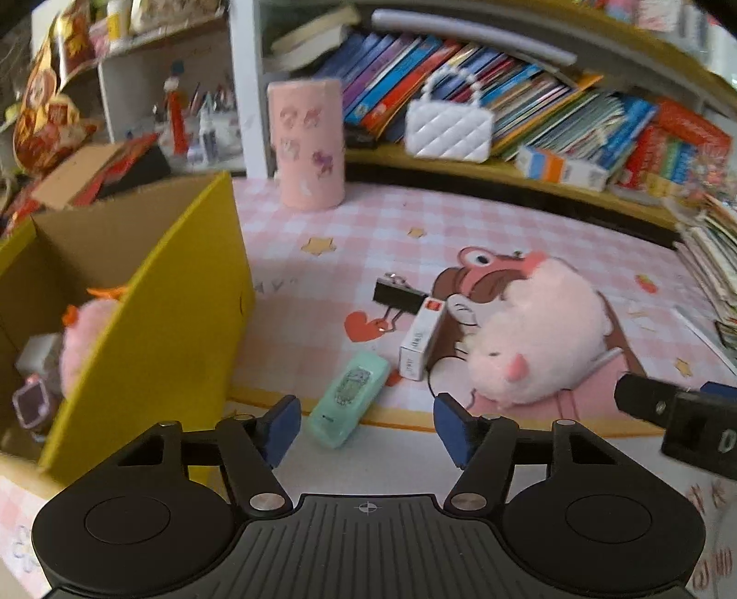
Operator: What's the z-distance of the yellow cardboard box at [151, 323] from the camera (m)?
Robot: The yellow cardboard box at [151, 323] sits about 0.131m away.
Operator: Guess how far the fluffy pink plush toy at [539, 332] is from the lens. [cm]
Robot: Around 19.5cm.
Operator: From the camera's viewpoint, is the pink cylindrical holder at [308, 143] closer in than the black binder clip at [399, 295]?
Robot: Nope
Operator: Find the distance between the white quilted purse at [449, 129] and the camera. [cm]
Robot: The white quilted purse at [449, 129] sits about 43.0cm away.
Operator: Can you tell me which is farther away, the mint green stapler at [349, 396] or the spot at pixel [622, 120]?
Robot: The spot at pixel [622, 120] is further.
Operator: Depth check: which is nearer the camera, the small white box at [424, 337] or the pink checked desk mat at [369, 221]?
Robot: It looks like the small white box is nearer.
